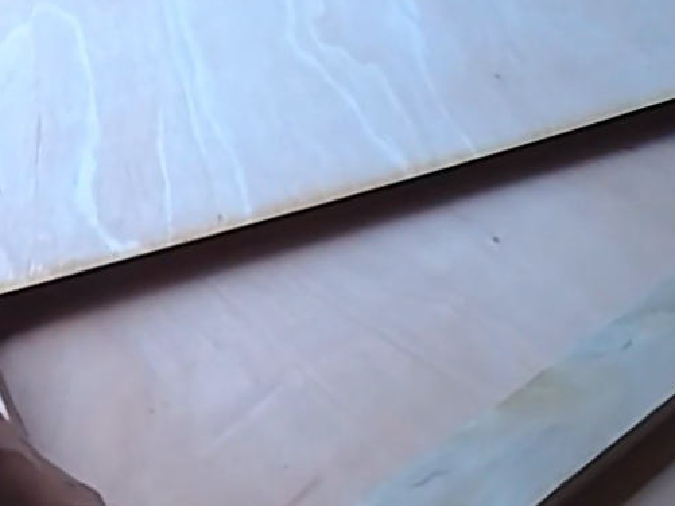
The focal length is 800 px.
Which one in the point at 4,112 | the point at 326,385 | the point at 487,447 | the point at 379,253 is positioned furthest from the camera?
the point at 4,112

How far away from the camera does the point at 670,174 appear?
550 mm

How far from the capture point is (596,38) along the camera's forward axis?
1.978 ft

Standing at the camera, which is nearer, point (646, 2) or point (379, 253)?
point (379, 253)

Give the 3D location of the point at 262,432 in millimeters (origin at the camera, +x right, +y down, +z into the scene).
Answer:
(-42, 99, 461)

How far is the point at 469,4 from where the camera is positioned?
65.3 centimetres

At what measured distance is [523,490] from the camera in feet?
1.284

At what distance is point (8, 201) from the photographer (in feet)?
1.839

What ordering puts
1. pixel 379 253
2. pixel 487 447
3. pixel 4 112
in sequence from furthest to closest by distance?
1. pixel 4 112
2. pixel 379 253
3. pixel 487 447

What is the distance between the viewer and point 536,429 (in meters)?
0.412

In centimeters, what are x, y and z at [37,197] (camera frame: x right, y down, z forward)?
(-20.9, -4.0, 56.2)

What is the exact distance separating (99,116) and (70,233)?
4.84 inches

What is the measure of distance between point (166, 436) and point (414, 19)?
383 millimetres

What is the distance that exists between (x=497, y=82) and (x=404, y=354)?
22.5 centimetres

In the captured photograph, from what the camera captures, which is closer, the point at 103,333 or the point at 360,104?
the point at 103,333

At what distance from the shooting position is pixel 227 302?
1.718ft

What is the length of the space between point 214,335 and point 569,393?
214mm

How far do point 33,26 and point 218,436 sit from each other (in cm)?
43.0

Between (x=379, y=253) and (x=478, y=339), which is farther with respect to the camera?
(x=379, y=253)

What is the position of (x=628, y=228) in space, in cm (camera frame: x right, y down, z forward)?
(18.7, -1.6, 51.6)

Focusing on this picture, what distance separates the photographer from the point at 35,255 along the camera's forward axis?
20.61 inches

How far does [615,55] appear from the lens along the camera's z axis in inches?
23.12

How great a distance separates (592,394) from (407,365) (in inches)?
4.25
